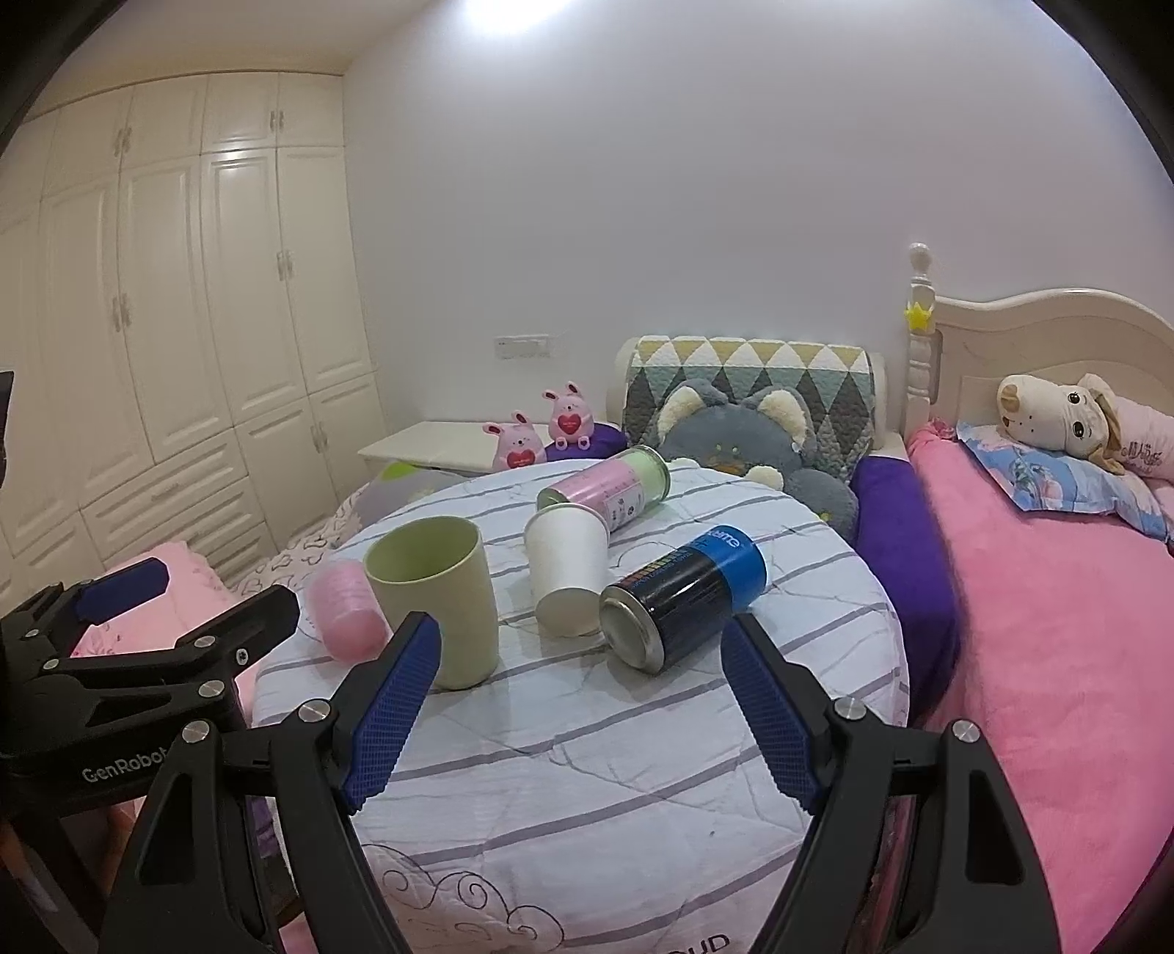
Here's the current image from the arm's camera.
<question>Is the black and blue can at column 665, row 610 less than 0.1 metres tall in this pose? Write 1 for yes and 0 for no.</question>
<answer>1</answer>
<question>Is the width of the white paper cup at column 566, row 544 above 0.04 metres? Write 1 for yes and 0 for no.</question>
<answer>1</answer>
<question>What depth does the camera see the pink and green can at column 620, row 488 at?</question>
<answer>0.425 metres.</answer>
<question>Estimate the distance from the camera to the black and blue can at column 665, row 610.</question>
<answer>0.257 metres.</answer>
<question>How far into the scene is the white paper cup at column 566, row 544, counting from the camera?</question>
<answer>0.330 metres.</answer>
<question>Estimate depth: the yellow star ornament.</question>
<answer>0.798 metres.</answer>
